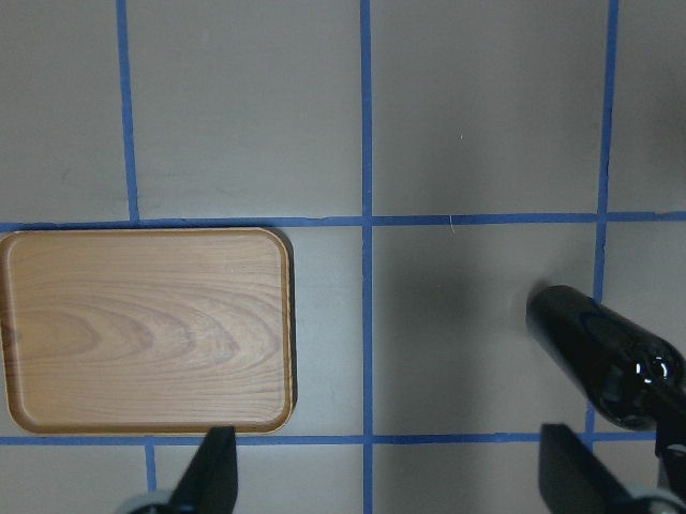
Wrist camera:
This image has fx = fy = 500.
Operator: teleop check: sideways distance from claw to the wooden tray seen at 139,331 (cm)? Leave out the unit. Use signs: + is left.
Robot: +23.4
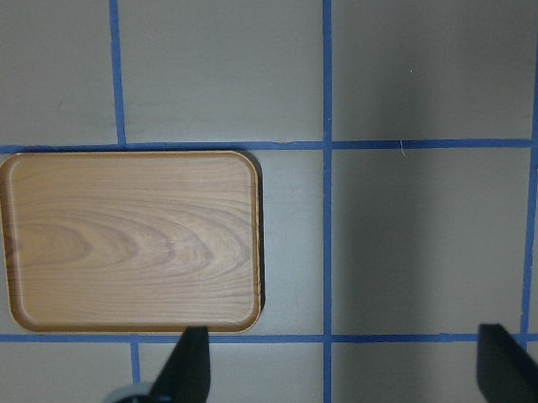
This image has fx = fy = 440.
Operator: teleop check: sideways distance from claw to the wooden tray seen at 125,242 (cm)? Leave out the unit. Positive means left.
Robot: +23.2
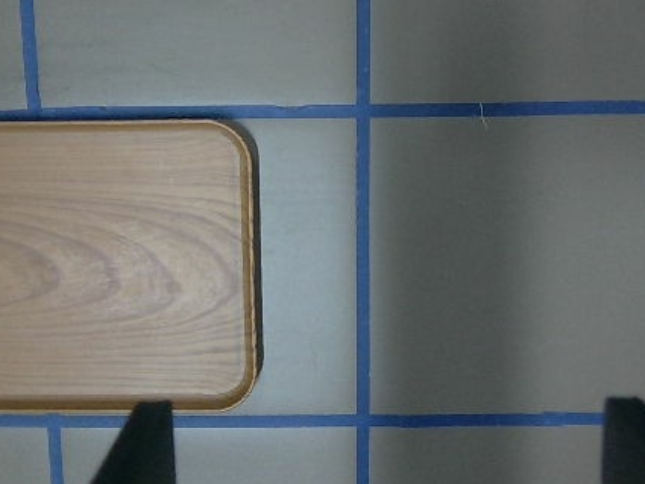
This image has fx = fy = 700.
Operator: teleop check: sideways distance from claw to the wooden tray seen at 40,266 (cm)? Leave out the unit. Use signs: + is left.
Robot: +23.2
